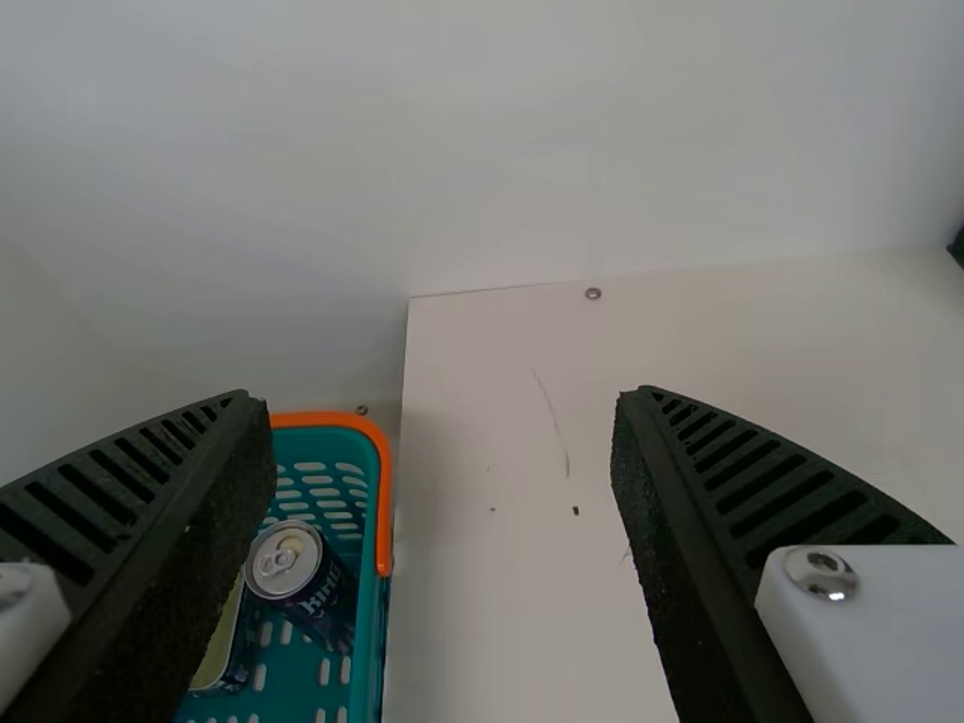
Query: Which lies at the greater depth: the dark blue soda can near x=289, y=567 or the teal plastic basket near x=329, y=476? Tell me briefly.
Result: The teal plastic basket is more distant.
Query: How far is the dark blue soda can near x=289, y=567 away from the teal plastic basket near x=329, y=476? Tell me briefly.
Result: roughly 0.087 m
